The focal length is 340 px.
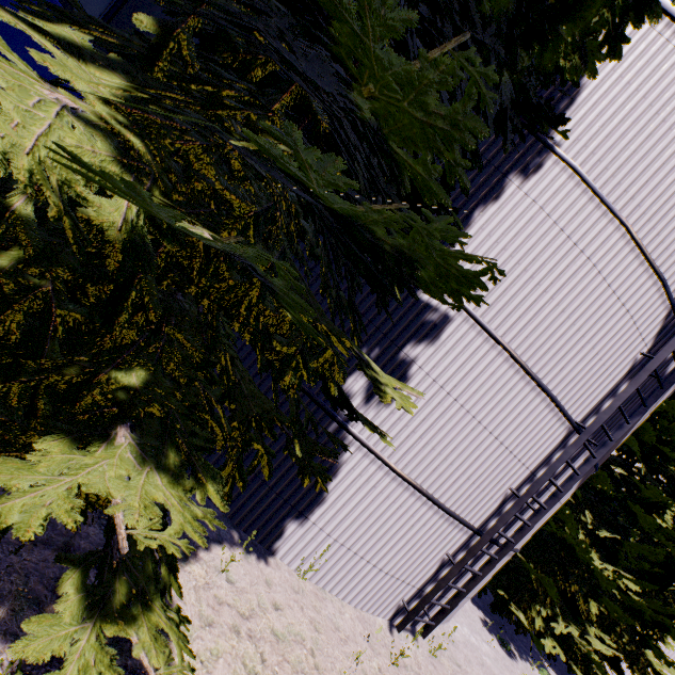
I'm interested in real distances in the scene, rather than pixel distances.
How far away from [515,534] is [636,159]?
25.6 ft

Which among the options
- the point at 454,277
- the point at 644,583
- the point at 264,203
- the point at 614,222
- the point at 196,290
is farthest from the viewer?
the point at 644,583

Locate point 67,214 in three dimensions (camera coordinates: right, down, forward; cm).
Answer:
(-140, -63, 177)

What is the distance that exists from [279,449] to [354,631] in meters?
3.77

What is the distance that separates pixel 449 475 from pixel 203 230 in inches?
251

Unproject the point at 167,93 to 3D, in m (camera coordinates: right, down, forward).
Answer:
(-1.68, -2.43, 3.40)

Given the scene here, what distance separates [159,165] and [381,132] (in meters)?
1.95

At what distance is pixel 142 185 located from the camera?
8.48 ft

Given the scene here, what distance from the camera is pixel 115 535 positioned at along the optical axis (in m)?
3.47

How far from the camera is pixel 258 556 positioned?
623 cm

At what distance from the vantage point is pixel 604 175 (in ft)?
20.1

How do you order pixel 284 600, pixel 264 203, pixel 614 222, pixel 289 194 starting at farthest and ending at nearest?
pixel 614 222 > pixel 284 600 > pixel 289 194 > pixel 264 203

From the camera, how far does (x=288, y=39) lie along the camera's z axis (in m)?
2.65

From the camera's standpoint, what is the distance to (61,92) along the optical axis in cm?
225

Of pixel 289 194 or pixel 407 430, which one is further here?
pixel 407 430

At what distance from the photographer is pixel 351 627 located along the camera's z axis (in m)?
6.50

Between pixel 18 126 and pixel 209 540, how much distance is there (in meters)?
6.02

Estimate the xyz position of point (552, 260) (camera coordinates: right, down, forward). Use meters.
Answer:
(3.95, -1.40, 6.25)

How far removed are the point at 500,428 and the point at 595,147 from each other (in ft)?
17.7

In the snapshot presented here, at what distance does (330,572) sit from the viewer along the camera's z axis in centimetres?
675

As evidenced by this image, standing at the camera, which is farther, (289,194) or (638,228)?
(638,228)

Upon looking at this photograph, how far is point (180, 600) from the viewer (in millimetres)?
4536

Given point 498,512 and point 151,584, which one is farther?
point 498,512
